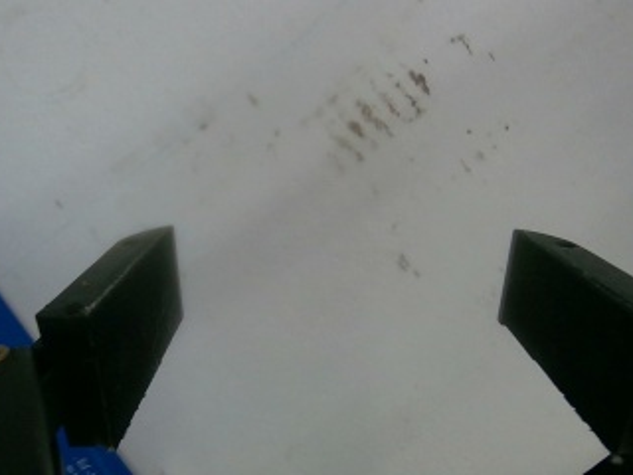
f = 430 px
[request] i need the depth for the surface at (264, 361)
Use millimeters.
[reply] approx. 244 mm
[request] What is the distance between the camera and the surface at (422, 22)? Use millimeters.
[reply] approx. 246 mm
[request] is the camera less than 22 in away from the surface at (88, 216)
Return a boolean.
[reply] true
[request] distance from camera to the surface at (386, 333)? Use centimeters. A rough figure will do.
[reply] approx. 25 cm
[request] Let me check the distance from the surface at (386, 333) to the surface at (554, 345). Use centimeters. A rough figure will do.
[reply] approx. 16 cm
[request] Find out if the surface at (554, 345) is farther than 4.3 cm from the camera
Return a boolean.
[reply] true
